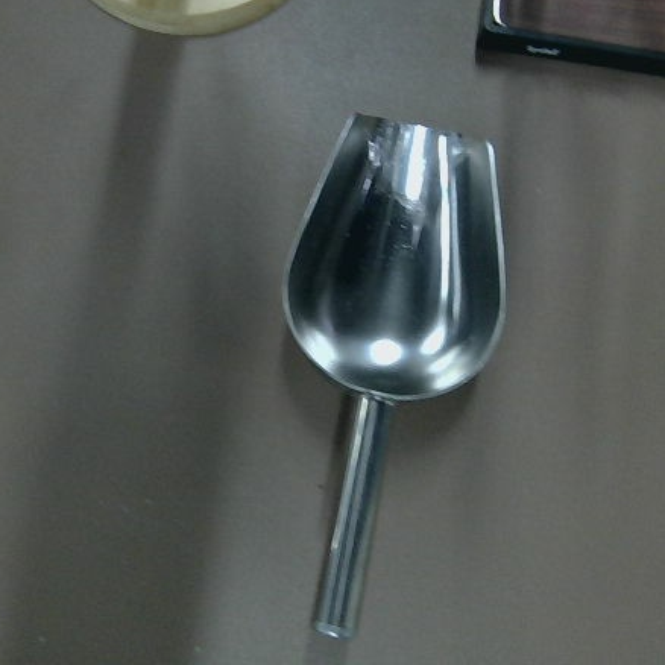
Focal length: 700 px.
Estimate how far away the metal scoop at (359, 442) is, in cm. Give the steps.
True size ≈ 22.8 cm
Edges: (314, 623), (437, 131)
Apparent size = sqrt((437 - 314)^2 + (623 - 131)^2) = 507 px
Depth = focal length * true size / apparent size = 700 * 22.8 / 507 = 31.5 cm
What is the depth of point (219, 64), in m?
0.363
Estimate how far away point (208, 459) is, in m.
0.333
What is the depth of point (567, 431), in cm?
34.1
